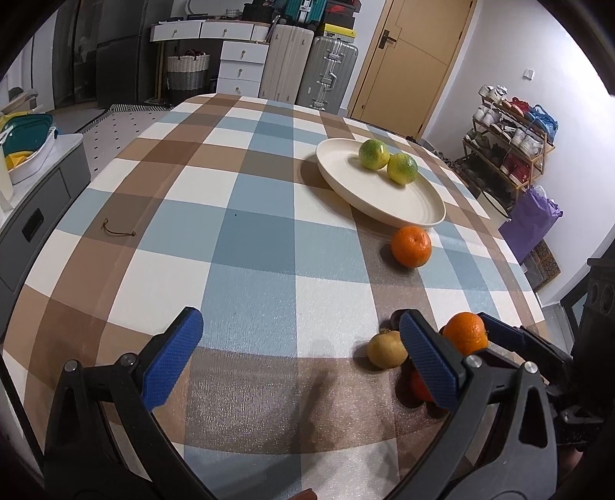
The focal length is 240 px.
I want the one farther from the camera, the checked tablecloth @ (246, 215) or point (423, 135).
Point (423, 135)

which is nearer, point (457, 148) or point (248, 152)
Point (248, 152)

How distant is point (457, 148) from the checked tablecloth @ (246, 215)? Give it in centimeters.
251.1 cm

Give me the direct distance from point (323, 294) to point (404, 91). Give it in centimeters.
267.5 cm

